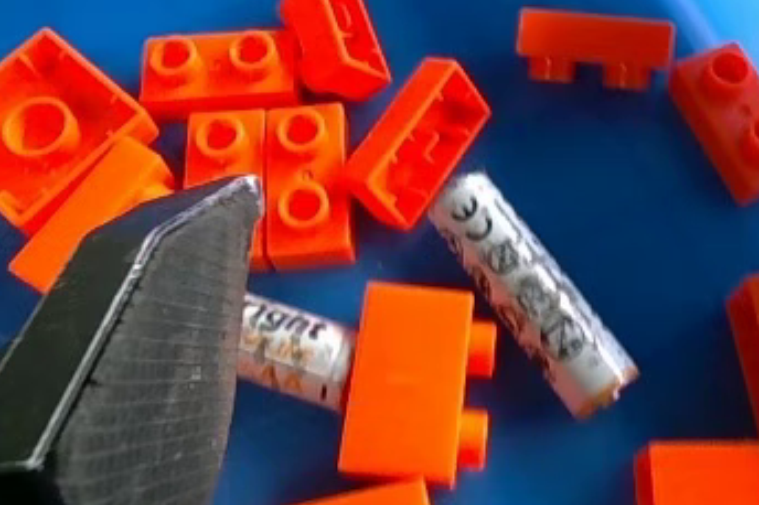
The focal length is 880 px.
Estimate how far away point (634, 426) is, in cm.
14.9
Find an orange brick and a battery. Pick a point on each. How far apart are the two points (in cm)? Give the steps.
Orange brick: at (407, 382), depth ≈ 13.9 cm
Battery: at (535, 294), depth ≈ 14.7 cm
Offset across the image ≈ 2.4 cm
Depth offset = 14.7 - 13.9 = 0.8 cm
Total distance = √(offset across the image² + depth offset²) = √(2.4² + 0.8²) = 2.5 cm
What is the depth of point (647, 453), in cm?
13.4
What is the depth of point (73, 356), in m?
0.063
